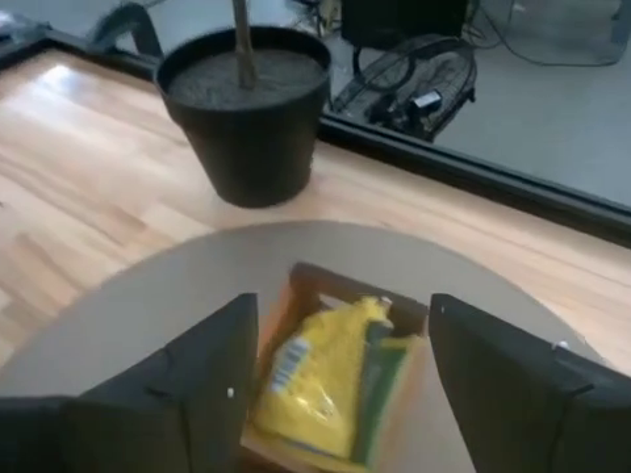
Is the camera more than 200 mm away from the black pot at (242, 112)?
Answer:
Yes.
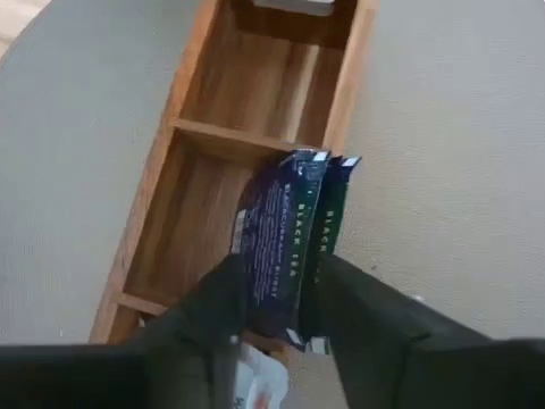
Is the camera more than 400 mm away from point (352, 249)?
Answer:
No.
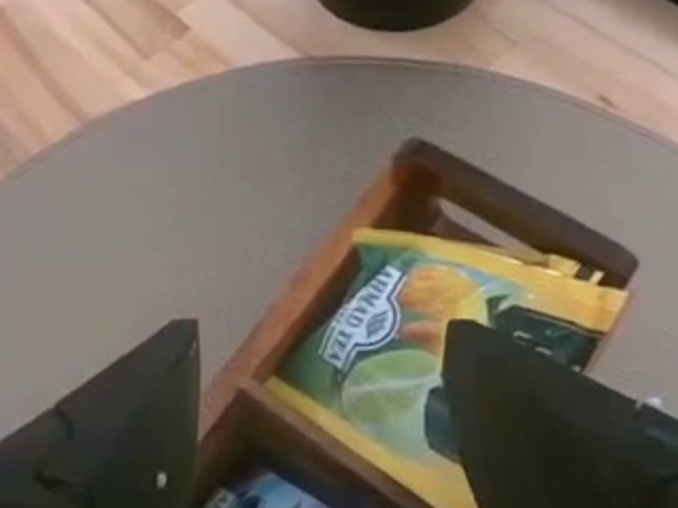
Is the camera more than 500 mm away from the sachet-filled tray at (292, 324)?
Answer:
No.
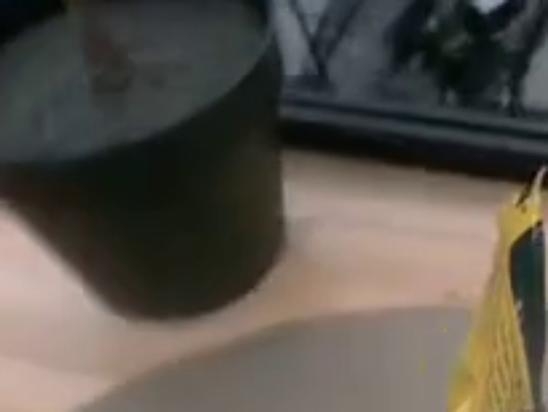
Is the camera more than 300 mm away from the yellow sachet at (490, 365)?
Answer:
No.
